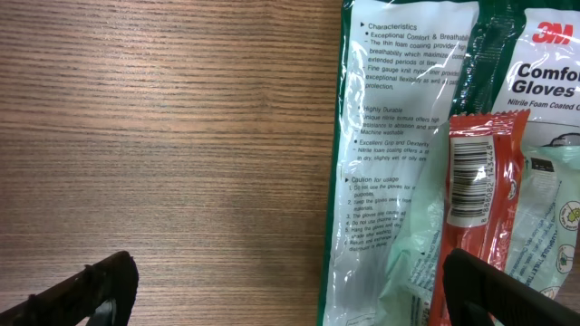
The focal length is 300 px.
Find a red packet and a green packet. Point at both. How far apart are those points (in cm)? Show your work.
Red packet: at (486, 157), depth ~ 10.0 cm
Green packet: at (540, 254), depth ~ 12.5 cm
Offset across the image ~ 5.8 cm
Depth offset = 12.5 - 10.0 = 2.5 cm
Distance = sqrt(offset across the image**2 + depth offset**2) = sqrt(5.8**2 + 2.5**2) = 6.3 cm
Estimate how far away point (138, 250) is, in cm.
16.0
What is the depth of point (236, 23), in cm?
13.3
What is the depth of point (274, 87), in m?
0.14
